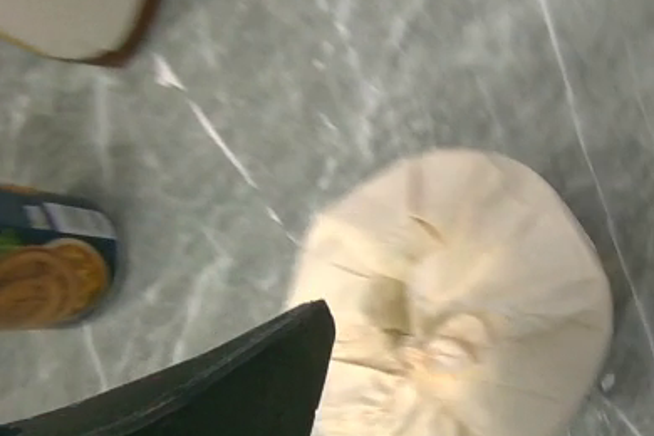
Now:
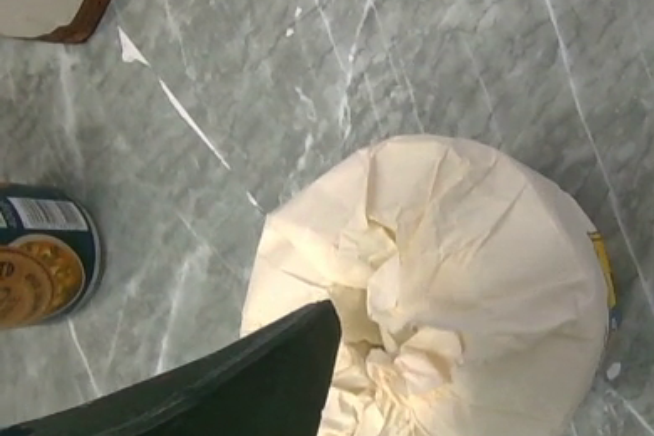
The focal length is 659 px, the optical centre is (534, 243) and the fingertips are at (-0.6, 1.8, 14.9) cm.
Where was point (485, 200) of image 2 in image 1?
[514, 204]
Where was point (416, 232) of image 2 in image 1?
[454, 229]
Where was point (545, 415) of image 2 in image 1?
[561, 396]
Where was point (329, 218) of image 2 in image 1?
[373, 217]
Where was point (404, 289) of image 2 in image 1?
[444, 277]
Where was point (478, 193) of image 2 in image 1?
[509, 198]
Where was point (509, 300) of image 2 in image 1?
[535, 289]
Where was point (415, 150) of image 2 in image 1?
[453, 160]
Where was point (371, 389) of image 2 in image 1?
[404, 370]
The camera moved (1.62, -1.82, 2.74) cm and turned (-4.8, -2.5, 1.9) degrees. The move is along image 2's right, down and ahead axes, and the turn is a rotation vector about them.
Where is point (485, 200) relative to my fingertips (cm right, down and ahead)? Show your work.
Same point in image 1: (514, 204)
Lens distortion: small
Corrected for the turn = (514, 204) rotated by (4.8, 2.5, -1.9) degrees = (541, 148)
Parallax in x = 541 − 485 = 56 px
Pixels from centre = 541 − 534 = 7 px
Depth = (focal length × move right − pixels from centre × move ahead) / parallax = (659 × 1.62 − 7 × 2.74) / 56 = (1067.58 − 19.18) / 56 = 1048.4 / 56 = 18.7 cm
Right of the camera = (x − centre x) × depth / focal length = (485 − 534) × 18.7 / 659 = -1.4 cm
Down from the camera = (y − centre y) × depth / focal length = (200 − 243) × 18.7 / 659 = -1.2 cm
Offset = (right, down, depth) − fingertips = (-1.4, -1.2, 18.7) − (-0.6, 1.8, 14.9) = (-0.8, -3.0, 3.8) cm
Would closing now pinch that exact spot? no
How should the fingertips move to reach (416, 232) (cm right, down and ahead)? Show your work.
Same point in image 1: (454, 229)
Lens distortion: small
Corrected for the turn = (454, 229) rotated by (4.8, 2.5, -1.9) degrees = (481, 176)
Parallax in x = 481 − 416 = 65 px
Pixels from centre = 481 − 534 = -53 px
Depth = (focal length × move right − pixels from centre × move ahead) / parallax = (659 × 1.62 − (-53) × 2.74) / 65 = (1067.58 − (-145.22)) / 65 = 1212.8 / 65 = 18.7 cm
Right of the camera = (x − centre x) × depth / focal length = (416 − 534) × 18.7 / 659 = -3.3 cm
Down from the camera = (y − centre y) × depth / focal length = (232 − 243) × 18.7 / 659 = -0.3 cm
Offset = (right, down, depth) − fingertips = (-3.3, -0.3, 18.7) − (-0.6, 1.8, 14.9) = (-2.7, -2.1, 3.8) cm
Would closing now pinch that exact spot? no
